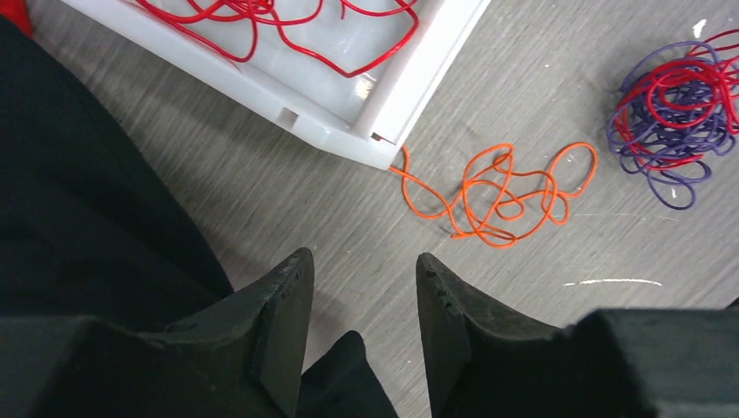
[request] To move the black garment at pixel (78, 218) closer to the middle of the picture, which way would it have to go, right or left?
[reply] right
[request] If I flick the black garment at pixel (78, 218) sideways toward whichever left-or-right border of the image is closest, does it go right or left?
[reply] left
